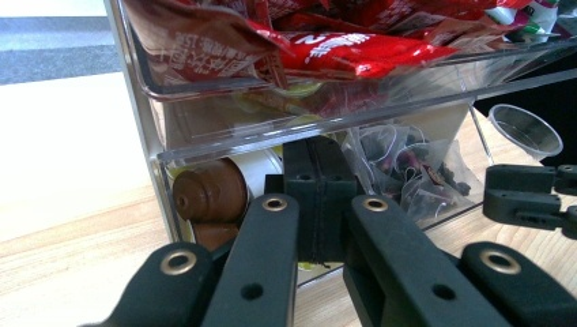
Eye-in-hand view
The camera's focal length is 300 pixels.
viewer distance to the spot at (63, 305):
210 millimeters
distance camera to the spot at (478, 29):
72 millimeters
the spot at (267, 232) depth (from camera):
67 millimeters
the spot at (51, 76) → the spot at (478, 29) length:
1683 millimeters
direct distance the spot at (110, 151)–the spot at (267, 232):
290 millimeters
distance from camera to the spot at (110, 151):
297 millimeters
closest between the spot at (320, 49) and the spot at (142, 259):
the spot at (320, 49)
